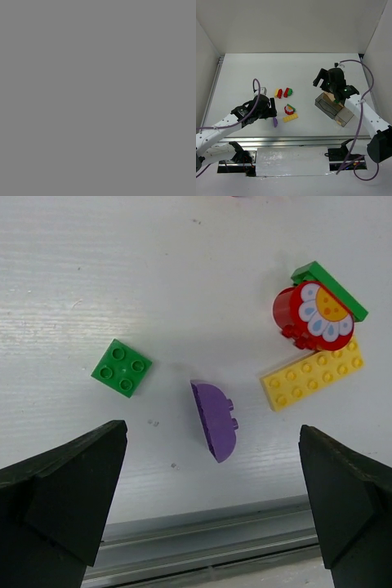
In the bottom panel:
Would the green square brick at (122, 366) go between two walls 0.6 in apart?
No.
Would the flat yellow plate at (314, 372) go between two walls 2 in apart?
Yes.
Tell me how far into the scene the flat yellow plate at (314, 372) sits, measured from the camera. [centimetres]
Roughly 28.0 cm.
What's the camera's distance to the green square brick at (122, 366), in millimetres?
It's about 228 mm away.
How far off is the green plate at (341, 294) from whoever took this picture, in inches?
The camera is 9.9 in from the green plate at (341, 294).
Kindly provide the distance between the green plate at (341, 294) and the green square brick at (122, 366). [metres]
Just about 0.177 m.
